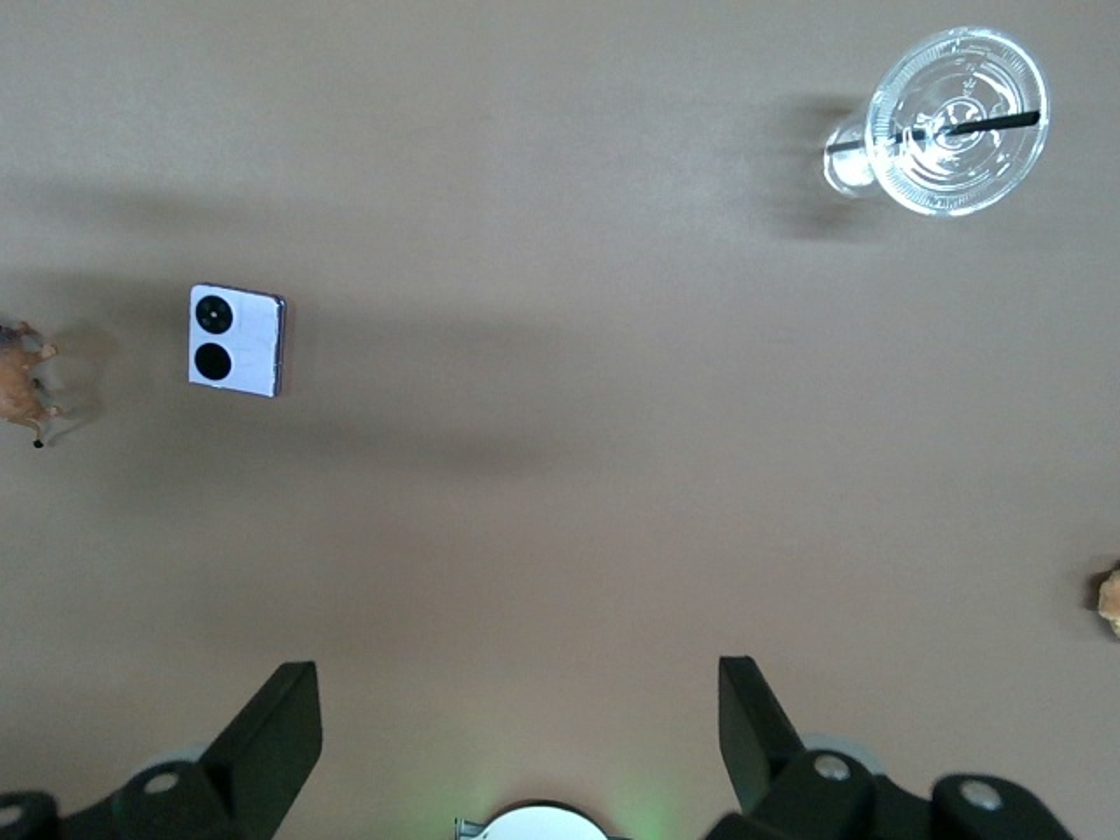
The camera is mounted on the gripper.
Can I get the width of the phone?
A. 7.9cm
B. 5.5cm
A
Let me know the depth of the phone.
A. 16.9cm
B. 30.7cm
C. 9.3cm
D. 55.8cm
D
